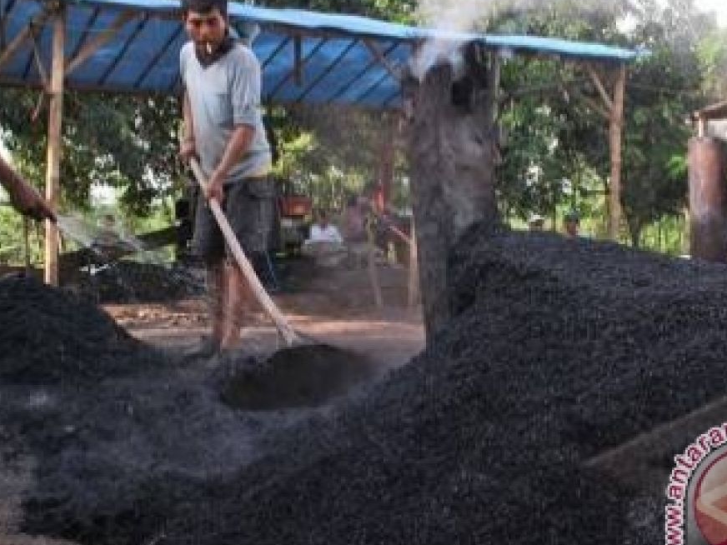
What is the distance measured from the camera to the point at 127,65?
30.2 ft

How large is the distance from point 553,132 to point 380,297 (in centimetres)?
492

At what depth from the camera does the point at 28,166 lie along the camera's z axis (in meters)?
13.2

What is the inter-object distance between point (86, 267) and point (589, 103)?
550 cm

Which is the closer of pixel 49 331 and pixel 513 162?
pixel 49 331

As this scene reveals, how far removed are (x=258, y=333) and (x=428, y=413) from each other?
3902 mm

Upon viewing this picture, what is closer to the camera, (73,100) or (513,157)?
(73,100)

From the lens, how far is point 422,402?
2578 mm

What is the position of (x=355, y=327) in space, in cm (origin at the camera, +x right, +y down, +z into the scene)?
(-6, 44, 799)

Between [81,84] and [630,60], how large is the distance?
5481mm

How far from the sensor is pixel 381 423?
8.61 ft

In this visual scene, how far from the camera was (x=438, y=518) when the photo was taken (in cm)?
215

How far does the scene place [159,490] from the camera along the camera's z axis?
9.62 feet

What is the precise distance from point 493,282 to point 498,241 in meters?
0.23

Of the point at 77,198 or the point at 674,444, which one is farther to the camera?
the point at 77,198

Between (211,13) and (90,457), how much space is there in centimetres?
212

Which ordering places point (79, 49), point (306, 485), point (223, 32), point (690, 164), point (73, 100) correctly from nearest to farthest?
point (306, 485) < point (690, 164) < point (223, 32) < point (79, 49) < point (73, 100)

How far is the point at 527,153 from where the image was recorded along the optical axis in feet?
44.9

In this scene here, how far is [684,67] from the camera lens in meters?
14.1

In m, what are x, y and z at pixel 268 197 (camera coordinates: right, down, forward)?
(-0.46, -0.37, 4.88)

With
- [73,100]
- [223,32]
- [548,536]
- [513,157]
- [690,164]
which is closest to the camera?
[548,536]

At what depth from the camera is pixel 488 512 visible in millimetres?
2112

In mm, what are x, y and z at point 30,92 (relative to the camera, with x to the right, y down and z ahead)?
(-3812, -2056, 11354)
